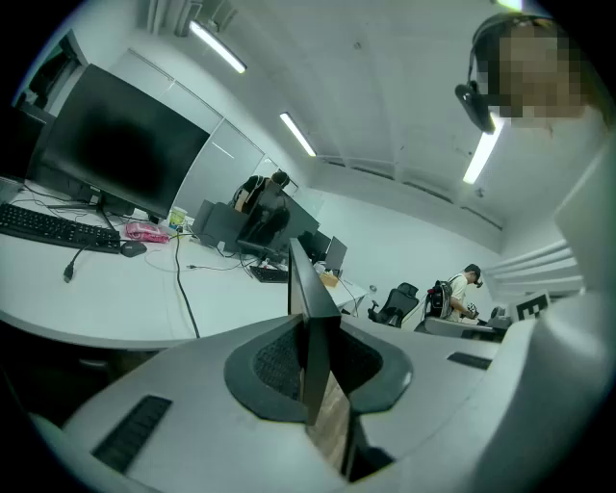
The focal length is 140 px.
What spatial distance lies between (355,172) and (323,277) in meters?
3.86

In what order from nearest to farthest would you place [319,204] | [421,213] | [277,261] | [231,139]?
[277,261] < [231,139] < [421,213] < [319,204]

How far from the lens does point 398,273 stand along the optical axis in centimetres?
290.8

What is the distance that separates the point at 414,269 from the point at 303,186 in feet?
12.42

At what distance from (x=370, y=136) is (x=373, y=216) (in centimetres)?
186.6

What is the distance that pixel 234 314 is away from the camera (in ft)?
1.17

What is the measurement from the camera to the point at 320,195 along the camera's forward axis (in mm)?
4171

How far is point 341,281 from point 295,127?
9.611 feet

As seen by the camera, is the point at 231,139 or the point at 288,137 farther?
the point at 288,137

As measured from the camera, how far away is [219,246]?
734 millimetres

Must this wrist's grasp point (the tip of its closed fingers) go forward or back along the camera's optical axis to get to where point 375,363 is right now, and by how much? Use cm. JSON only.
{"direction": "back", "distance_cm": 5.8}

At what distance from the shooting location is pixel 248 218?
2.195ft

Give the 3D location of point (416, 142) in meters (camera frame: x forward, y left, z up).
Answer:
(2.059, -2.008, 1.940)

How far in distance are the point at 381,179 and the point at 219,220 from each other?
4148 millimetres

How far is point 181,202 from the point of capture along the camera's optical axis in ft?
6.91

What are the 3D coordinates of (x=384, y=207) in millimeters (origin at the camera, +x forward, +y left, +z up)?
(3383, -1864, 941)

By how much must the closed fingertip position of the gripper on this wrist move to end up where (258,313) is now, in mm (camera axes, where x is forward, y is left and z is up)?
(314, 176, -168)

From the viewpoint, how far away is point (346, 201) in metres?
3.81

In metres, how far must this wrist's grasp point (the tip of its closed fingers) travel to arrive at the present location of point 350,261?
3.42

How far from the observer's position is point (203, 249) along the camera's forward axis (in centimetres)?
63.1

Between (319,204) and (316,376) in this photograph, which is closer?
(316,376)

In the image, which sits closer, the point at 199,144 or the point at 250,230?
the point at 199,144

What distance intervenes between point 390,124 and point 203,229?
3.28 metres

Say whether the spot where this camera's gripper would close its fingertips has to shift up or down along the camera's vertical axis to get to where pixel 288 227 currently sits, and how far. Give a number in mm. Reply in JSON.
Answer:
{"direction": "up", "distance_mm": 162}

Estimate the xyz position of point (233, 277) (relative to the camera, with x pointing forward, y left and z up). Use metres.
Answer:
(0.553, 0.322, -0.138)

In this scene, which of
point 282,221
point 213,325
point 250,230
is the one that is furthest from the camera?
point 282,221

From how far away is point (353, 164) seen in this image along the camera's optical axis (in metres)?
3.92
